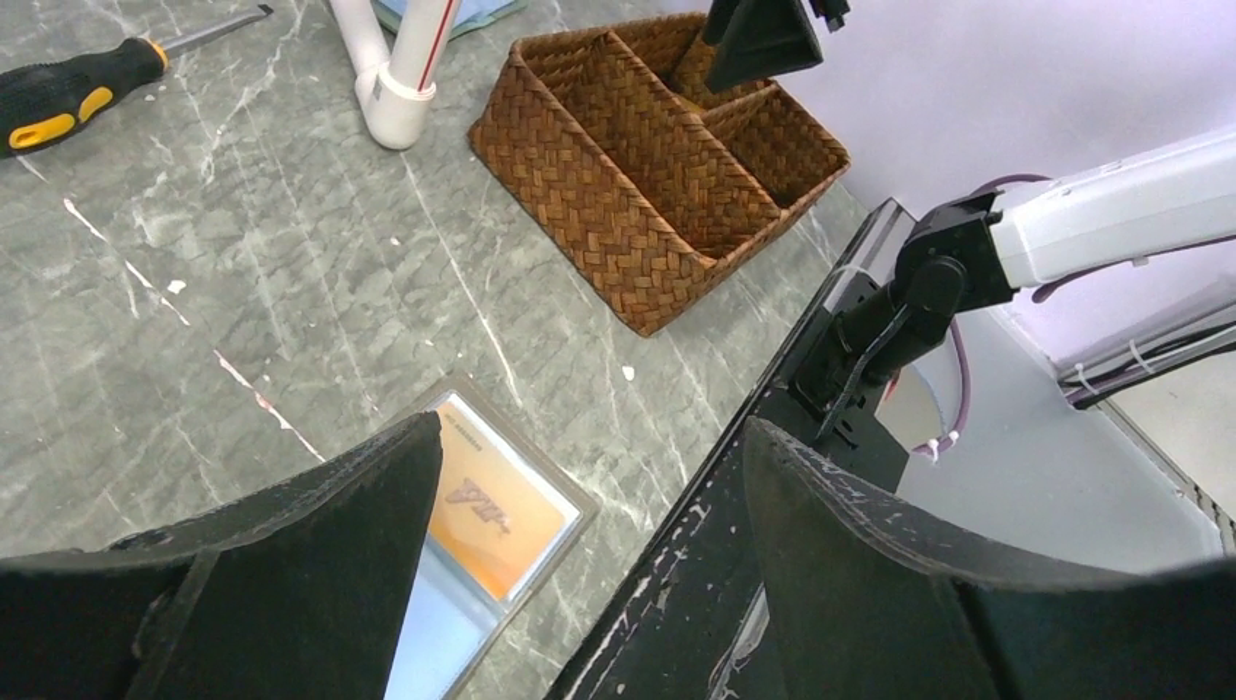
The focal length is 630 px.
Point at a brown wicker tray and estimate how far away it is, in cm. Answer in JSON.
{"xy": [662, 174], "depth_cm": 47.6}
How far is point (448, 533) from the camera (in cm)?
28.6
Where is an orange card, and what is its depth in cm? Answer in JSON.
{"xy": [496, 521], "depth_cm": 30.0}
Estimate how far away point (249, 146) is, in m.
0.349
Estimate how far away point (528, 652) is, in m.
0.288
